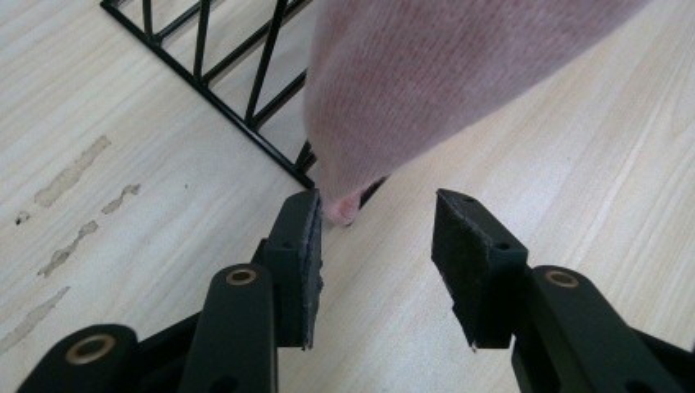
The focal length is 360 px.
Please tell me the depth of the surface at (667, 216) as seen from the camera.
About 18.6 centimetres

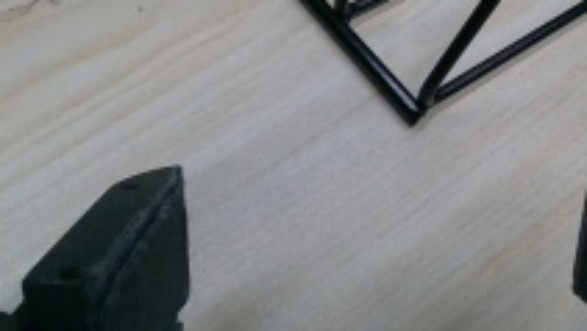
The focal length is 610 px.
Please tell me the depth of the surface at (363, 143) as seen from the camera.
About 14.2 centimetres

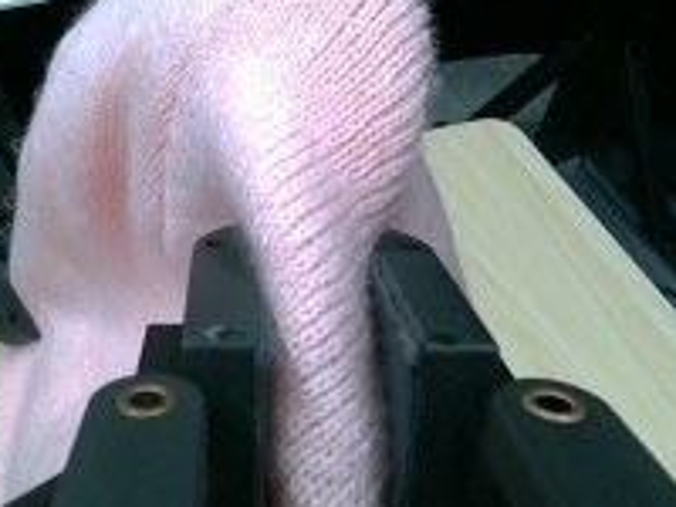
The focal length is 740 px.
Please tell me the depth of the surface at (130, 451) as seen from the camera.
About 6.2 centimetres

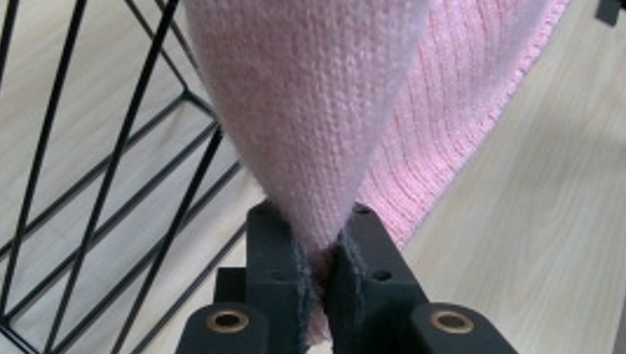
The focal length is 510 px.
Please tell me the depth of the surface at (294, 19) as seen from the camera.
About 7.4 centimetres

